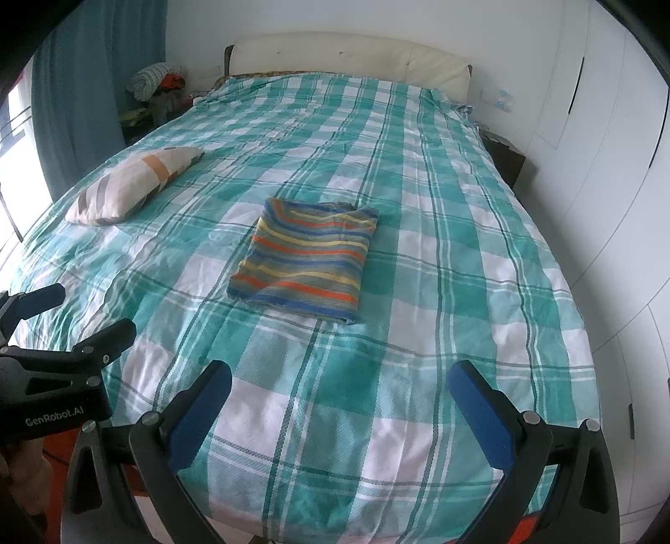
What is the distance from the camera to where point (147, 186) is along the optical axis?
48.8 cm

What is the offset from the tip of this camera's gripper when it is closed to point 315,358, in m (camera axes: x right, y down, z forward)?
(-0.028, 0.049, 0.169)

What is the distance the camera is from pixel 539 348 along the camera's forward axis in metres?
0.329

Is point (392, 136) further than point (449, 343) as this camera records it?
Yes

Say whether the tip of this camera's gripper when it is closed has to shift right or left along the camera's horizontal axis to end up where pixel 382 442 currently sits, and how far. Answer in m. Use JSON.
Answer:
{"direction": "right", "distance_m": 0.048}

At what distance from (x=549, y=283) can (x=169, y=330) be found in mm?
694

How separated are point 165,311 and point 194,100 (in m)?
1.815

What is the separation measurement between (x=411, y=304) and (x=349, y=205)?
255mm

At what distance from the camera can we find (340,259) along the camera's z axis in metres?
0.368

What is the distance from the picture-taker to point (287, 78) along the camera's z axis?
3.969 ft

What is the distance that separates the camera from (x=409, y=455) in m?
0.239

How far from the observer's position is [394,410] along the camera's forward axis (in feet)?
0.873

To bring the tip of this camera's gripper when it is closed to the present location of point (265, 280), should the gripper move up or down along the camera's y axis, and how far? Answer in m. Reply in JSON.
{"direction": "up", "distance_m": 0.046}

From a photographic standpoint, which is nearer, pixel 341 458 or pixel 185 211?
pixel 341 458

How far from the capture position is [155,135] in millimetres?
954

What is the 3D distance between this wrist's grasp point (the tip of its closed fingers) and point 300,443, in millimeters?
165

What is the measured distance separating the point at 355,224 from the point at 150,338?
1.221 ft

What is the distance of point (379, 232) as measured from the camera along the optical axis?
46.8cm

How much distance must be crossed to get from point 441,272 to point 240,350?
0.345 metres

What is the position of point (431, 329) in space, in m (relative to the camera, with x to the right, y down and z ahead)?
(0.136, 0.060, 0.353)

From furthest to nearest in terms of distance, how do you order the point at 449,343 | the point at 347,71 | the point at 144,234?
the point at 347,71 > the point at 144,234 > the point at 449,343

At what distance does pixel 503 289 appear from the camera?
40.7 cm

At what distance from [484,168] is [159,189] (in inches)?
43.59

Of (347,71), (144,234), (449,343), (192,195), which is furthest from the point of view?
(347,71)

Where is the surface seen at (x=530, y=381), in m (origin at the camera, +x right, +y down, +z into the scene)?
(0.299, 0.145, 0.296)

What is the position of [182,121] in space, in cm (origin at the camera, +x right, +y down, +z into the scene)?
(-95.4, -102.2, 111.7)
